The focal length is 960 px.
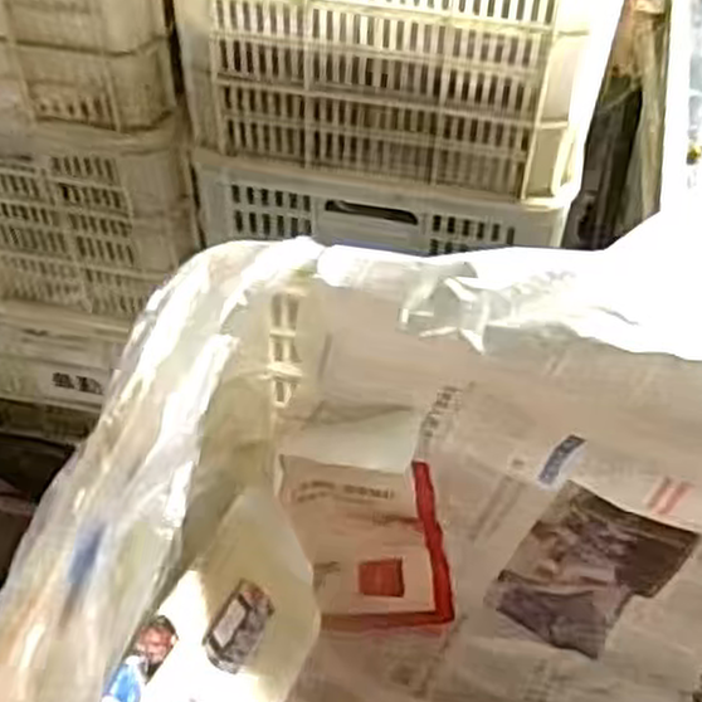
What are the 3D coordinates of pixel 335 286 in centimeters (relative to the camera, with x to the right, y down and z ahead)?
(-1.0, -4.4, 64.3)

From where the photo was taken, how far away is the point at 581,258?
25.18 inches

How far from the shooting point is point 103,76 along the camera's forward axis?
93.4cm

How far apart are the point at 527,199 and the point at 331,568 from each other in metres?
0.405

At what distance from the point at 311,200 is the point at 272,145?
8.4cm

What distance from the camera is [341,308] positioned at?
25.78 inches

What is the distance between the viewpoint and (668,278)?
61.3 cm

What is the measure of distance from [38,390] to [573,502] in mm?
959

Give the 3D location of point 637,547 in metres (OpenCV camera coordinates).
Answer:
(0.215, 0.146, 0.729)

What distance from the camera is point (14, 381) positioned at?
144.4 centimetres

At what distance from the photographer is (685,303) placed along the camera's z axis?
602 mm

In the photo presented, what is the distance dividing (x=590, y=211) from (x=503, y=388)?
643 millimetres

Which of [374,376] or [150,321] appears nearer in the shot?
[150,321]

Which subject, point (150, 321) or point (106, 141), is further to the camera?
point (106, 141)

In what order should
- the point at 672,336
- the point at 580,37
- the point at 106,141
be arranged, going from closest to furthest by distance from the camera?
1. the point at 672,336
2. the point at 580,37
3. the point at 106,141

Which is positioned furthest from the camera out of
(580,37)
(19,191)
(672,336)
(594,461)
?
(19,191)

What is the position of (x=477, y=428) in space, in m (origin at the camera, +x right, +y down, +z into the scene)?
(0.093, 0.056, 0.711)

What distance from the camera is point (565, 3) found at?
2.579 feet

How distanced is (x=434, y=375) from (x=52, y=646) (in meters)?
0.297

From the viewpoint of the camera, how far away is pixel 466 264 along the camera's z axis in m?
0.630

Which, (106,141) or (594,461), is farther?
(106,141)

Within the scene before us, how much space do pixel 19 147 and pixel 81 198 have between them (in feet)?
0.283

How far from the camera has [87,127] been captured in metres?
0.999
